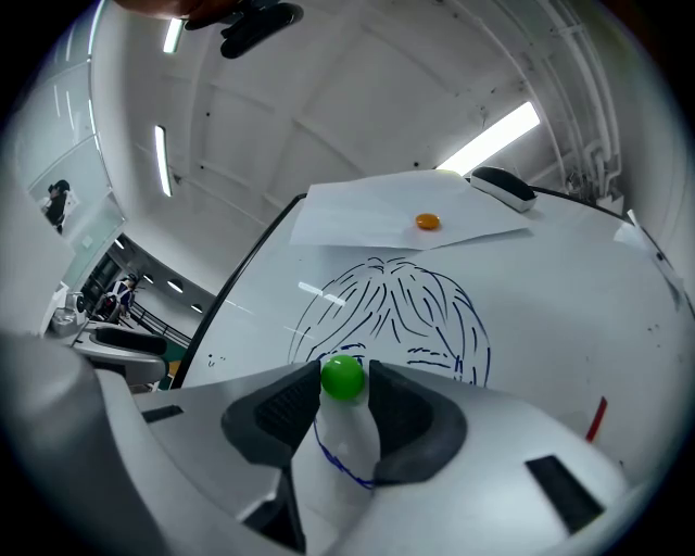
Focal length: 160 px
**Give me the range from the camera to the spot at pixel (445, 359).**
around 9.6 cm

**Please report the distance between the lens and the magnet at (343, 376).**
around 10.6 cm

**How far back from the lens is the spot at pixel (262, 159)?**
around 206.4 cm

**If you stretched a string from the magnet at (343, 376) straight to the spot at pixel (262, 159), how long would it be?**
around 307.4 cm

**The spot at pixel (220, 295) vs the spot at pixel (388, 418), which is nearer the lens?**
the spot at pixel (388, 418)

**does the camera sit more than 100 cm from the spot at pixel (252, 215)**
yes

